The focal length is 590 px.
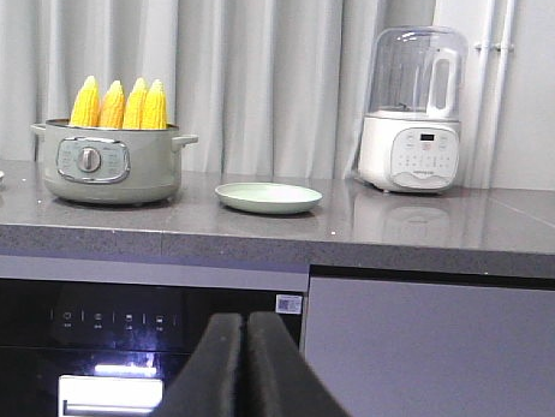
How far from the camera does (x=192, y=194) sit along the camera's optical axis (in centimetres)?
118.9

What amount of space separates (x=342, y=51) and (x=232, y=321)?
142.5 cm

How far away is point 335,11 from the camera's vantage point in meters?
1.43

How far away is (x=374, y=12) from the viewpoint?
1.43 m

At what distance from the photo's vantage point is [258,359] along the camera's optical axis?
96 millimetres

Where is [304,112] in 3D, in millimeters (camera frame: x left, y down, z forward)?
(-68, -241, 1498)

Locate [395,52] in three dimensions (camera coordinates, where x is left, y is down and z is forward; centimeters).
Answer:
(-27.0, -35.8, 138.1)

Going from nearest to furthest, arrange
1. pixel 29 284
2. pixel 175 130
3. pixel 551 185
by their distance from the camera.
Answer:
pixel 29 284
pixel 175 130
pixel 551 185

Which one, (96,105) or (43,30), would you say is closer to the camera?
(96,105)

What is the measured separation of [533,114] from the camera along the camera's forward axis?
60.15 inches

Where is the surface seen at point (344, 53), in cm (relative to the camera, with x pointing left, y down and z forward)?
(-16.3, -38.0, 146.9)

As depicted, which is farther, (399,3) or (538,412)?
(399,3)

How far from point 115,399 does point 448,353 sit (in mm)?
531

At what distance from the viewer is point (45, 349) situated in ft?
3.01

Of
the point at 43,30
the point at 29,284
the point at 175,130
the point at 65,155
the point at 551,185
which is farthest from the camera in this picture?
the point at 551,185

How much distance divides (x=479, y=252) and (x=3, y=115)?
3.777 feet

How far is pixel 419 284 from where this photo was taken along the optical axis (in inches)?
36.28

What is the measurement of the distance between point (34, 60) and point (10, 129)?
18.0 centimetres

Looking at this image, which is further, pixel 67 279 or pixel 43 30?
pixel 43 30

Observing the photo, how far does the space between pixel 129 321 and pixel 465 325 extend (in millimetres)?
522

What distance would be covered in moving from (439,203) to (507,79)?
443 millimetres

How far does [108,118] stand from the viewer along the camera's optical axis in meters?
1.12

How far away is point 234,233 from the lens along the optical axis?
0.90 metres
